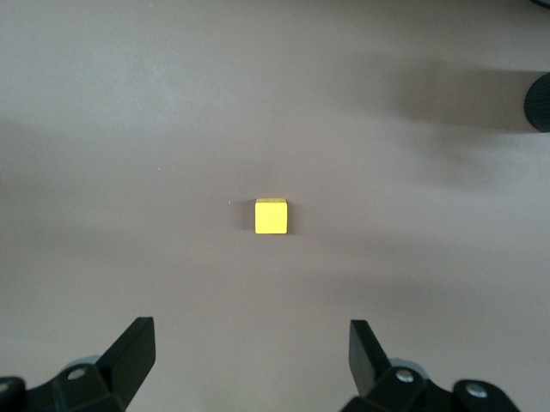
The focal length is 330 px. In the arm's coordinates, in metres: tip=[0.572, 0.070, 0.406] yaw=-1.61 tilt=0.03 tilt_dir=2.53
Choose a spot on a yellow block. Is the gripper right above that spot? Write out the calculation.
Yellow block: at (271, 210)
Spot straight below the gripper: (271, 213)
Gap right in the picture ≈ 0.000 m
Gap up in the picture ≈ 0.003 m
Picture right, in the arm's axes = (cos(yaw), sin(yaw)) = (cos(-1.61), sin(-1.61)) = (-0.039, -0.999)
Picture up, in the arm's axes = (-sin(yaw), cos(yaw)) = (0.999, -0.039)
Move = gap right × picture right + gap up × picture up = 0.000 × (-0.039, -0.999) + 0.003 × (0.999, -0.039) = (0.003, 0.000) m
Target = tip + move = (0.572, 0.070) + (0.003, 0.000) = (0.575, 0.070) m
Distance to move = √(0.003² + 0.000²) = 0.003 m
Lined up (within 0.02 m)? 0.003 < 0.02, so yes
